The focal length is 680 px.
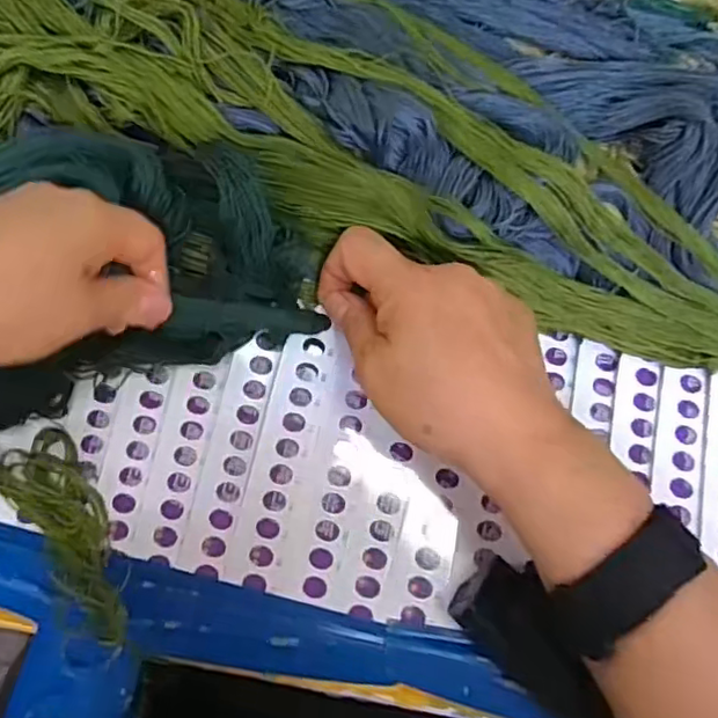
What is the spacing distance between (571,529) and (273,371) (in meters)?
0.16

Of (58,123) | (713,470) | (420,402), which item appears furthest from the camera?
(713,470)

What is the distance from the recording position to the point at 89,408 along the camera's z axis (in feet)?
1.18

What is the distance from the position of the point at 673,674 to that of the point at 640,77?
0.27 m

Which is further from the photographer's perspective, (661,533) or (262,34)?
(262,34)

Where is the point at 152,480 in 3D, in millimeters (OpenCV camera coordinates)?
(-108, 61, 354)

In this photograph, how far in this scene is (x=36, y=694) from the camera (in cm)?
32.4

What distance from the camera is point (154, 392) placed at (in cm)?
36.1

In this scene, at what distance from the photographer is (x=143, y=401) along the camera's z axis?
0.36m

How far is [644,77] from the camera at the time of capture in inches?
13.48

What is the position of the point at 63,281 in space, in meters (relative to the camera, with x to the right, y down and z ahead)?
(-0.121, -0.032, 0.268)

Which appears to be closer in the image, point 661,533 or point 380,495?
point 661,533

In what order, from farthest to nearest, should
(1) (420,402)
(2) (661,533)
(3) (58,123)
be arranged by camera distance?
(3) (58,123) > (1) (420,402) > (2) (661,533)

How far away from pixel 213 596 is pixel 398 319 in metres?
0.17

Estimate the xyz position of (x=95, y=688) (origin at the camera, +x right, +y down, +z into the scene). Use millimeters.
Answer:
(-123, 150, 326)

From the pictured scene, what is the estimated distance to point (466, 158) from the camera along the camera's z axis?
1.114 feet

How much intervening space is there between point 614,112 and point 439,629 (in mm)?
268

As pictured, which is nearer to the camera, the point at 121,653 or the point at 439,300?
the point at 439,300

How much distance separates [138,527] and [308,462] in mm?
92

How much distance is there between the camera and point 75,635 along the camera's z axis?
0.33m

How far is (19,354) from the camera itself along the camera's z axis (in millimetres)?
260

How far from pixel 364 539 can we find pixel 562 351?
14.3 cm

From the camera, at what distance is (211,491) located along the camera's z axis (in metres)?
0.35
